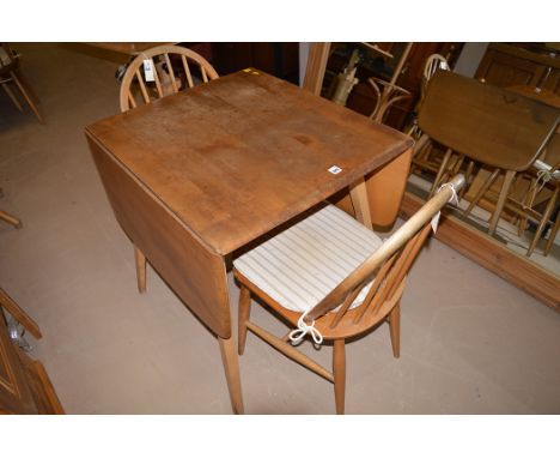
As far as I can tell, the striped seat cushion is 4.2 feet from the camera.
From the camera's viewpoint, the farther of the drop leaf dining table at (238, 179) and point (364, 389) is point (364, 389).
The white cord bow at (305, 331) has a depth from the camera of 3.6 feet.
Comparing point (102, 249) with point (533, 345), the object at greater depth is point (102, 249).
From the drop leaf dining table at (238, 179) to the striped seat cushion at (309, 259) it is 1.1 feet.
Along the camera's viewing axis, point (125, 363) is 5.1 feet out.
The distance from the white cord bow at (305, 331) to point (125, 363) is 2.6 feet.
